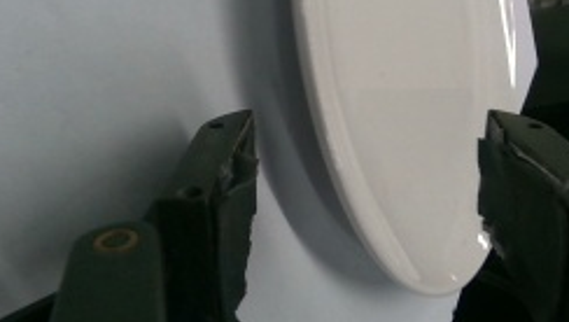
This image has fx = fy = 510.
Out of the surface at 318,164 and the plate near 404,52, which one is the farther away? Answer: the plate near 404,52
How far is the surface at 320,313 from where the picture was taken? Answer: 15.2 cm
Which is the more distant of the surface at 479,66 and the surface at 187,276? Answer: the surface at 479,66
In terms of distance to the camera, which is greater: the surface at 458,220 or the surface at 173,50? Answer: the surface at 458,220
